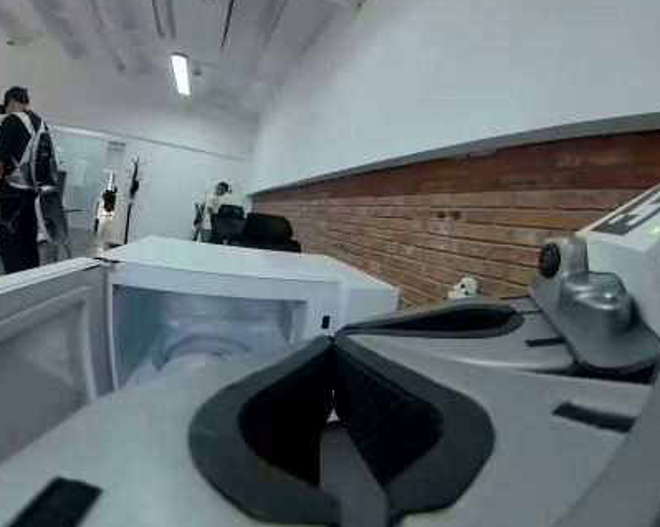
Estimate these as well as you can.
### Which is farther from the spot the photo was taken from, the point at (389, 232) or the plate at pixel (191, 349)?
It's the point at (389, 232).

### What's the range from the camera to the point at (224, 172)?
425.9 cm from the camera.

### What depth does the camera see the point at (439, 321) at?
Its depth is about 13.4 cm.

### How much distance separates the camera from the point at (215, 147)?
About 406.6 cm from the camera.

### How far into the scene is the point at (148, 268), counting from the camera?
Close to 28.9 cm.

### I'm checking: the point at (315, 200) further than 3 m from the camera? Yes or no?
No

